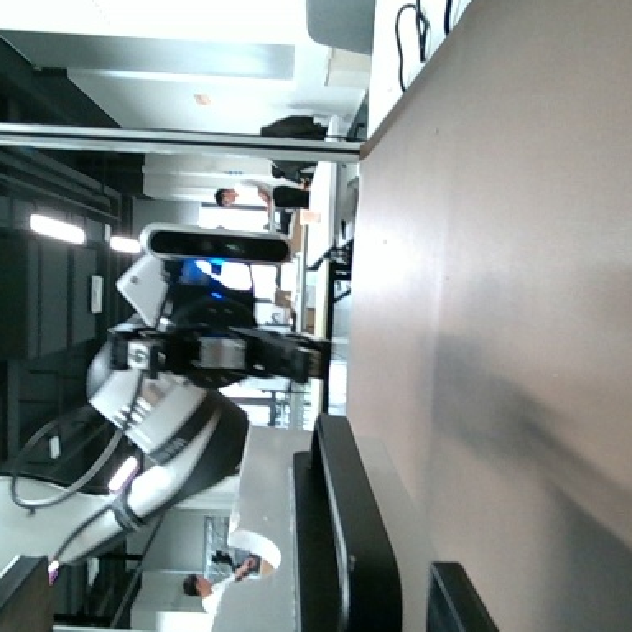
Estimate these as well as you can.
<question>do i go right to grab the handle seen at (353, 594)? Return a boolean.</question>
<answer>True</answer>
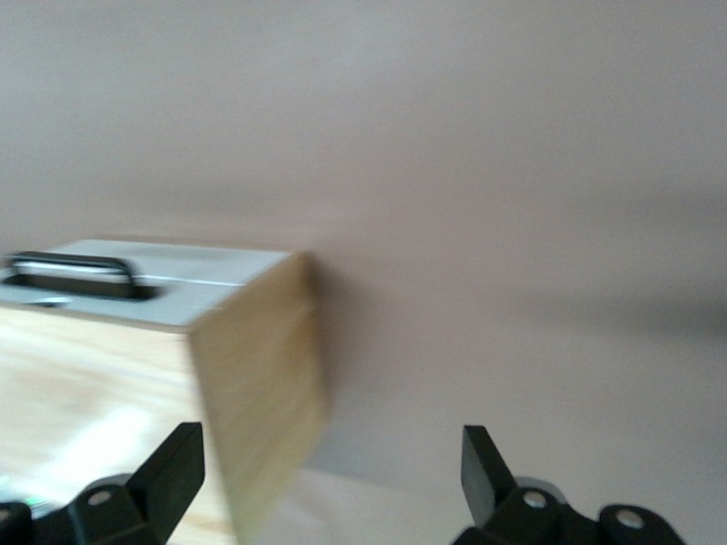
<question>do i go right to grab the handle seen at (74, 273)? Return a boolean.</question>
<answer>False</answer>
